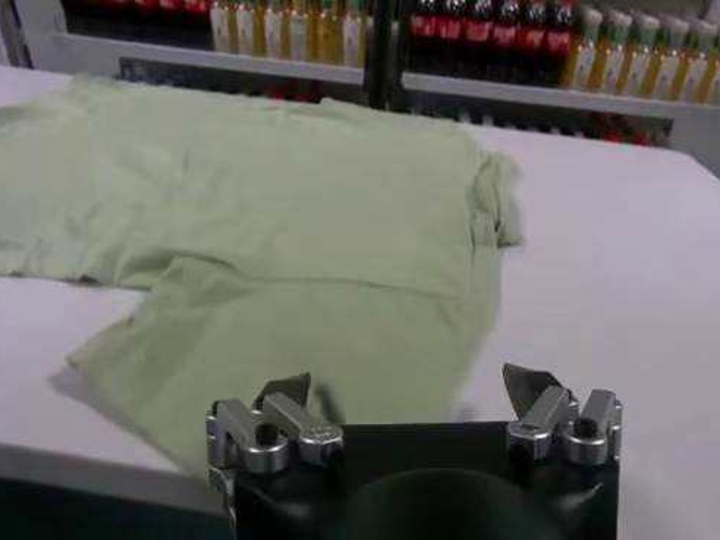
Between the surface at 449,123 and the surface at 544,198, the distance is 0.225 m.
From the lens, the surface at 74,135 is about 0.530 m away.
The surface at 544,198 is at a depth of 0.473 m.
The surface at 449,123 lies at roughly 0.649 m from the camera.
